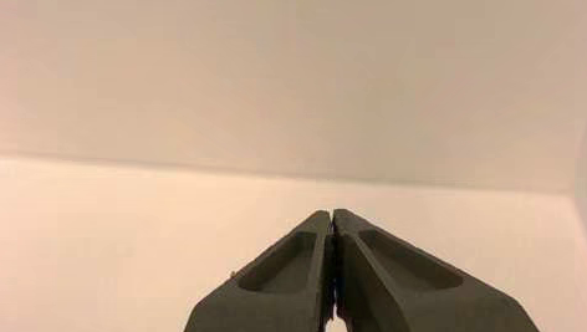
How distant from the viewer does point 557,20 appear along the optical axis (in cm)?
51.1

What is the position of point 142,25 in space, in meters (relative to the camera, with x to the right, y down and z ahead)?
(-0.164, -0.154, 0.570)

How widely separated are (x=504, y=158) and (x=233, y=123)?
325 mm

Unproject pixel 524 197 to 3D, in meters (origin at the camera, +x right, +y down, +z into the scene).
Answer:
(0.276, 0.037, 0.629)

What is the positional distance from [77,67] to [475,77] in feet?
1.479

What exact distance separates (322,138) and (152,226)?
0.220m

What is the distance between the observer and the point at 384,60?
55.9 centimetres

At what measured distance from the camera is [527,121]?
0.585m

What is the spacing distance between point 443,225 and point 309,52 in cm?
24.5

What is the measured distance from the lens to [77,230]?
59.9 cm

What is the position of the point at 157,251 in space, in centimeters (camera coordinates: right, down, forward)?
(-14.5, 9.1, 57.5)

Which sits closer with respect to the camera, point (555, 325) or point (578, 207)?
point (555, 325)

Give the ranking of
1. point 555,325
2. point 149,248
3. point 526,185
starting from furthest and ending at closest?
point 526,185
point 149,248
point 555,325

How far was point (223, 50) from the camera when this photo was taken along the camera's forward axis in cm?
57.6

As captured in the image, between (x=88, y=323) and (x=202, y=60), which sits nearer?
(x=88, y=323)

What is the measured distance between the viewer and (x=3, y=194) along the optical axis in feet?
2.115

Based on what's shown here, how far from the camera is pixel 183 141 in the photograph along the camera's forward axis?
2.171 feet

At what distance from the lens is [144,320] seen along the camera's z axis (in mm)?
513

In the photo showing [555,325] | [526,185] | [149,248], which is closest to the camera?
[555,325]

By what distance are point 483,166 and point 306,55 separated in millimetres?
253

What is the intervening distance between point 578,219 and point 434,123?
0.652 feet

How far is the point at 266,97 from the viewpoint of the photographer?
60.7cm

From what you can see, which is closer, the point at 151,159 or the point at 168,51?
the point at 168,51
